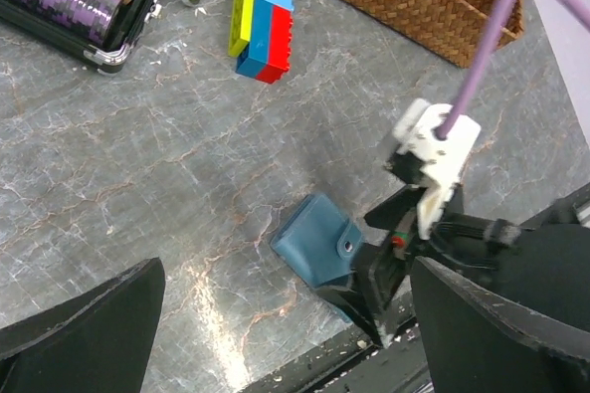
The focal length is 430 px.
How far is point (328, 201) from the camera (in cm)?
40.9
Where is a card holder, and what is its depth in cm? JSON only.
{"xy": [318, 239], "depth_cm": 39.6}
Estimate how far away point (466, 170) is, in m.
0.54
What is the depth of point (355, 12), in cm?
49.3
